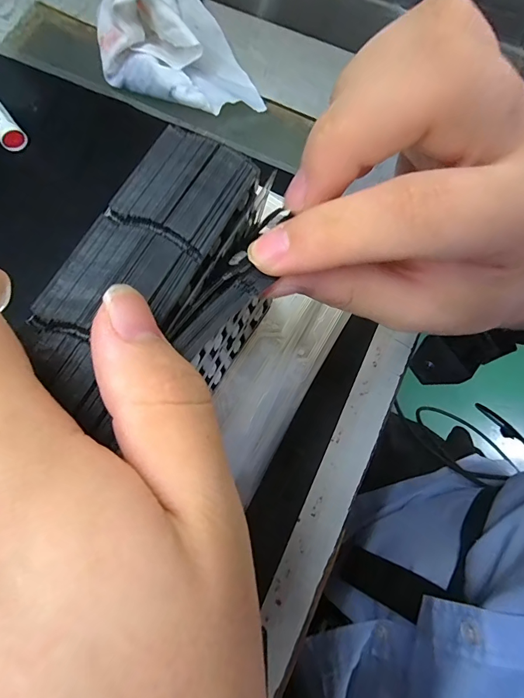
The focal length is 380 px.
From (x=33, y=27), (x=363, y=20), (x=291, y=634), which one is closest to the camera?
(x=291, y=634)

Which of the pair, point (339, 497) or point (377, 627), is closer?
point (339, 497)

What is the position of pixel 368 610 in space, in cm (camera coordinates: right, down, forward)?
(8.7, 21.3, 31.7)

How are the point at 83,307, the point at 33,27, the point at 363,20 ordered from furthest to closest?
1. the point at 33,27
2. the point at 363,20
3. the point at 83,307

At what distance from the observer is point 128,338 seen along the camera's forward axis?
8.4 centimetres

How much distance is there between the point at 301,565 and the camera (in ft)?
0.71

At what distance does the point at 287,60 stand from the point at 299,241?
0.950 ft

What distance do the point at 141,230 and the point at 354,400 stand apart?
172mm

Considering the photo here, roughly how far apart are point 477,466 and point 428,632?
0.23m

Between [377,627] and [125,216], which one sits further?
[377,627]

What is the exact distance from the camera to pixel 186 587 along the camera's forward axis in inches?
2.54

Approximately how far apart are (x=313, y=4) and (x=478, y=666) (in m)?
0.44

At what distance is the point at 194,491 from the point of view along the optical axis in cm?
7.4

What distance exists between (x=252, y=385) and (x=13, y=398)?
0.14m

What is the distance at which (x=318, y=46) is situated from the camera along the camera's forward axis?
0.31 meters

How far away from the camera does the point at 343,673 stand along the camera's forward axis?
1.029ft

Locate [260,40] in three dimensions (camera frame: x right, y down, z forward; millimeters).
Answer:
(-1, -253, 308)

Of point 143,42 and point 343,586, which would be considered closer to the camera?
point 143,42

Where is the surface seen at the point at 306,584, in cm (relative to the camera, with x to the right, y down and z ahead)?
(2.5, 12.8, 21.2)

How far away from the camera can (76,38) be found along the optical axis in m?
0.31

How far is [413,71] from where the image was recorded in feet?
0.26

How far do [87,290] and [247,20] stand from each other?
1.101ft

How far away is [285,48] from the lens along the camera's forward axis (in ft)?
1.01
